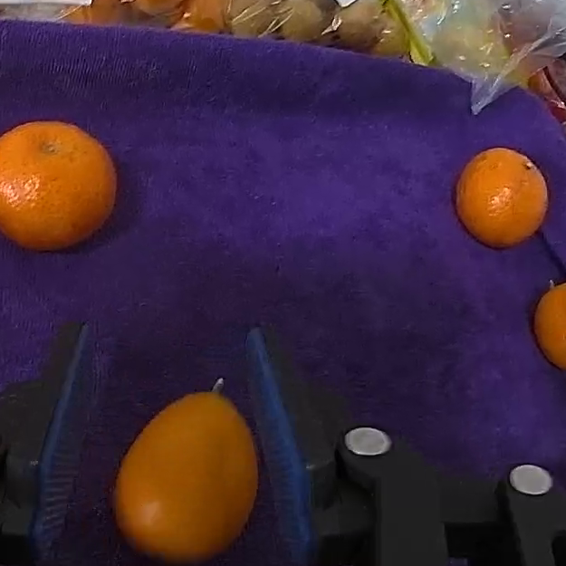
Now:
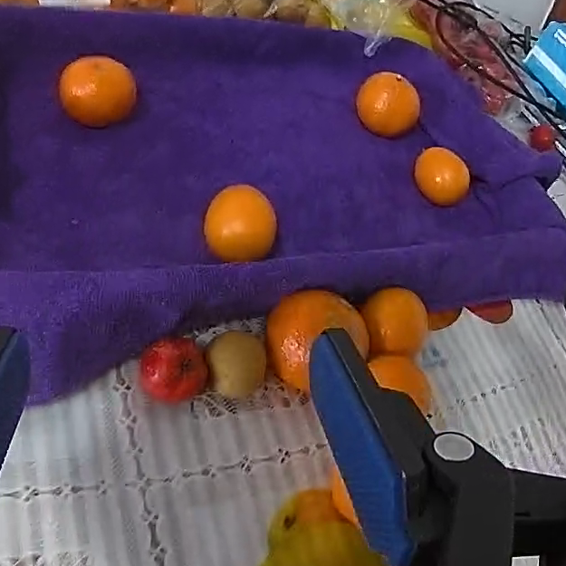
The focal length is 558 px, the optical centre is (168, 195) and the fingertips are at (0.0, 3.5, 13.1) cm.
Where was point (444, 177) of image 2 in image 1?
out of view
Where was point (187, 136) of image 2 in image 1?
[203, 259]
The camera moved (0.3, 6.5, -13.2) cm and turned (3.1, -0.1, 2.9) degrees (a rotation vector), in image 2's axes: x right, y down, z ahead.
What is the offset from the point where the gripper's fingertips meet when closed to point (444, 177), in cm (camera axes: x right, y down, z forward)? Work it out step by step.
In image 1: out of view, so can't triangulate
Depth by eye ≈ 29.6 cm
Right of the camera ≈ 16.0 cm
Down from the camera ≈ -1.0 cm
Offset = (right, down, depth) - fingertips = (16.0, -1.0, 29.6) - (0.0, 3.5, 13.1) = (16.0, -4.5, 16.5) cm
Would the fingertips close on that exact spot? no
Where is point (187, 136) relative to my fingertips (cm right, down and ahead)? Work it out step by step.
In image 1: (203, 259)
Lens distortion: small
With the camera's turn undone = (203, 259) rotated by (-3.1, 0.1, -2.9) degrees = (208, 288)
Parallax in y = 288 - 136 = 152 px
Pixels from centre = 288 - 195 = 93 px
Depth = (focal length * move down - pixels from centre * move ahead) / parallax = (558 * 6.5 - 93 * (-13.2)) / 152 = (3627 - (-1227.6)) / 152 = 4854.6 / 152 = 31.9 cm
Right of the camera = (x - centre x) * depth / focal length = (187 - 168) * 31.9 / 558 = 1.1 cm
Down from the camera = (y - centre y) * depth / focal length = (136 - 195) * 31.9 / 558 = -3.4 cm
Offset = (right, down, depth) - fingertips = (1.1, -3.4, 31.9) - (0.0, 3.5, 13.1) = (1.1, -6.9, 18.8) cm
Would the fingertips close on that exact spot? no
